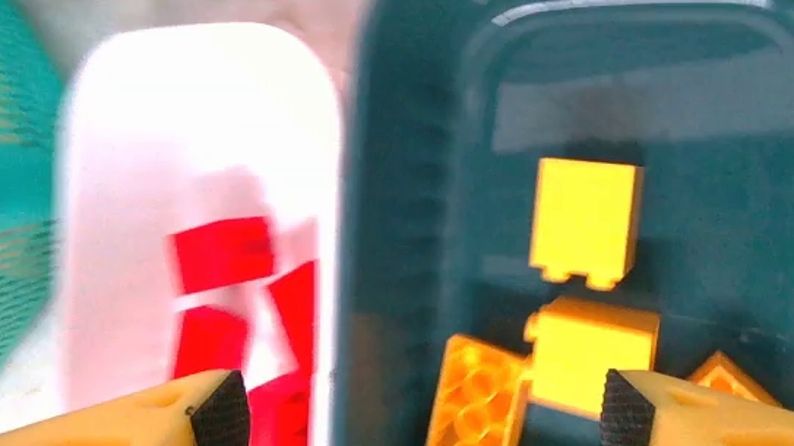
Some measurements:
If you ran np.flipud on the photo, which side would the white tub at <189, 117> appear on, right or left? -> left
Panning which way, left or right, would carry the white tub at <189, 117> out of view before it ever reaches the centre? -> right
